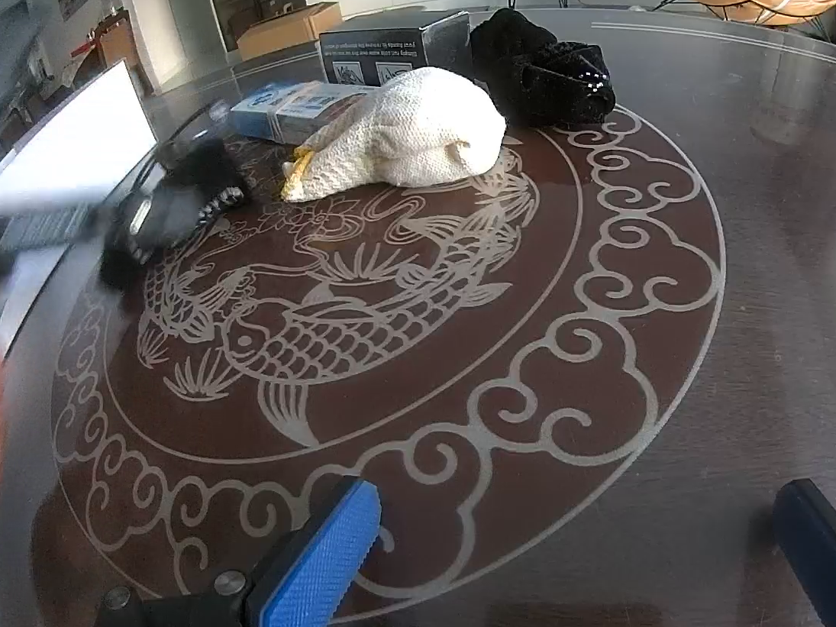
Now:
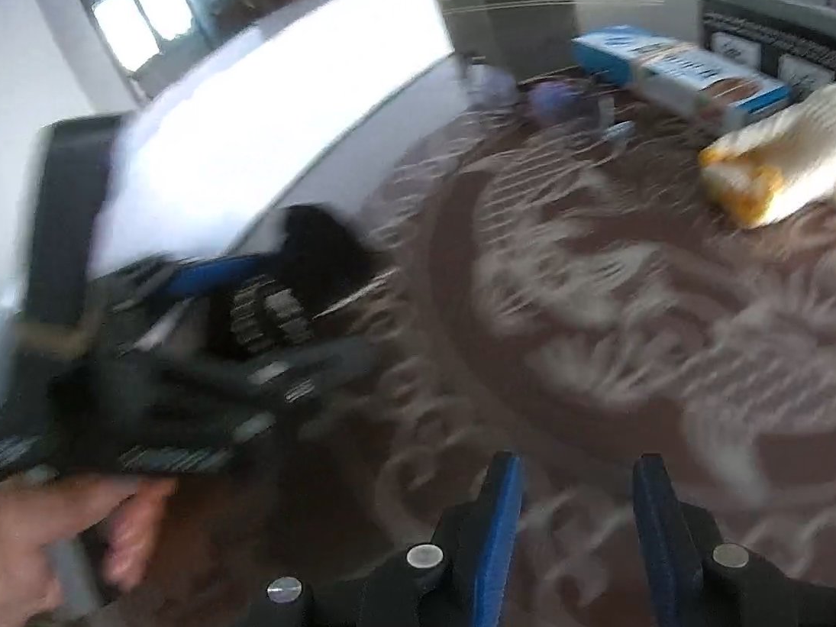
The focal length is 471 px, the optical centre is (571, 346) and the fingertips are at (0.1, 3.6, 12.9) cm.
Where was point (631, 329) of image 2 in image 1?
[225, 337]
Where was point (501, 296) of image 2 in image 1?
[150, 340]
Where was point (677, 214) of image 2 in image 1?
[275, 233]
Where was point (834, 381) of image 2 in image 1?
[384, 326]
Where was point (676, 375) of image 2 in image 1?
[254, 362]
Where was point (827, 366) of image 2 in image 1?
[379, 315]
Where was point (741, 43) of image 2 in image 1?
[349, 64]
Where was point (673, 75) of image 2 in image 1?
[296, 114]
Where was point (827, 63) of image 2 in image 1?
[405, 55]
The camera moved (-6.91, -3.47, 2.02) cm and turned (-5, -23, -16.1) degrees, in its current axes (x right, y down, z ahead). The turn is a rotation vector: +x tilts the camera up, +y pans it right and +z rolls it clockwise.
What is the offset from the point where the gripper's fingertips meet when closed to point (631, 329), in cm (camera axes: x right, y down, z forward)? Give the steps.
Same point in image 1: (225, 337)
Lens distortion: too large to triangulate
Depth ≈ 13.9 cm
Right of the camera = (x - centre x) * depth / focal length = (631 - 571) * 13.9 / 471 = 1.8 cm
Down from the camera = (y - centre y) * depth / focal length = (329 - 346) * 13.9 / 471 = -0.5 cm
Offset = (right, down, depth) - fingertips = (1.8, -0.5, 13.9) - (0.1, 3.6, 12.9) = (1.7, -4.1, 1.0) cm
Between the fingers? no
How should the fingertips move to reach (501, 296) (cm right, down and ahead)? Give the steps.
Same point in image 1: (150, 340)
Lens distortion: too large to triangulate
Depth ≈ 15.6 cm
Right of the camera = (x - centre x) * depth / focal length = (501 - 571) * 15.6 / 471 = -2.3 cm
Down from the camera = (y - centre y) * depth / focal length = (296 - 346) * 15.6 / 471 = -1.7 cm
Offset = (right, down, depth) - fingertips = (-2.3, -1.7, 15.6) - (0.1, 3.6, 12.9) = (-2.4, -5.3, 2.7) cm
Between the fingers? no
